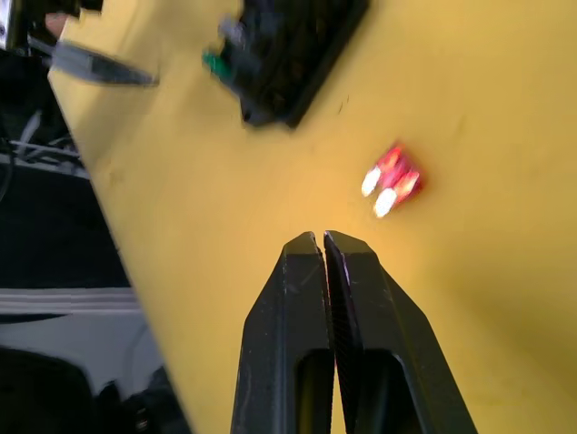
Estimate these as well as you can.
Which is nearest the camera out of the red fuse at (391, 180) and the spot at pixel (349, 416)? spot at pixel (349, 416)
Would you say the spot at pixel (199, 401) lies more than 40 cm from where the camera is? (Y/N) N
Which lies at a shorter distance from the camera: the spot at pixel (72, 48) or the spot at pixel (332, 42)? spot at pixel (332, 42)
